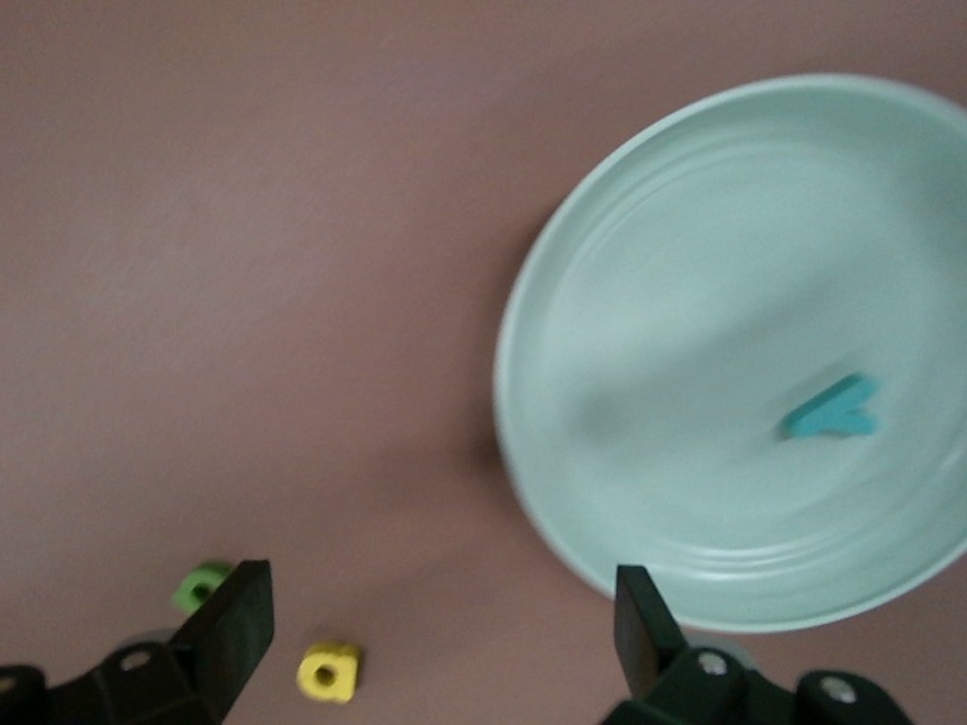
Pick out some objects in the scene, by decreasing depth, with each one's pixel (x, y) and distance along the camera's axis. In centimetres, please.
yellow plastic bead: [328, 672]; 26.5 cm
light green plate: [756, 248]; 21.3 cm

